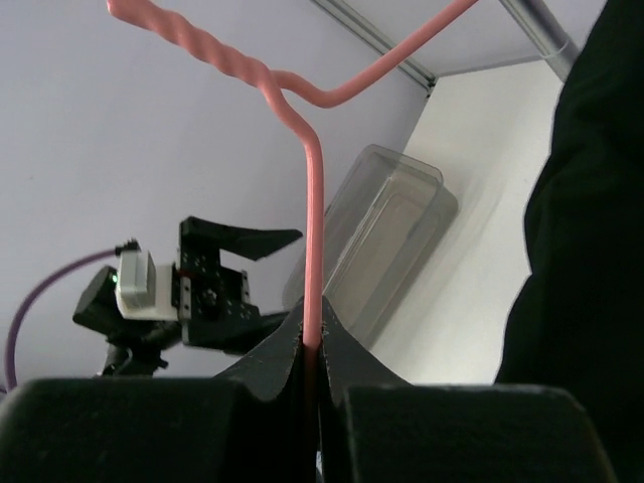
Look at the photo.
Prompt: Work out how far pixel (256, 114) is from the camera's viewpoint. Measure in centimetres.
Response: 83.1cm

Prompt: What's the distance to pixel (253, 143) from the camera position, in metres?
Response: 0.843m

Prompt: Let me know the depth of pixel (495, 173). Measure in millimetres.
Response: 661mm

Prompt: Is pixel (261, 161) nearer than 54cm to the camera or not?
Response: no

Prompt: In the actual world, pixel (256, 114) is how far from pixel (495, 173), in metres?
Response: 0.489m

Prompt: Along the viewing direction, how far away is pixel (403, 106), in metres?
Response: 0.965m

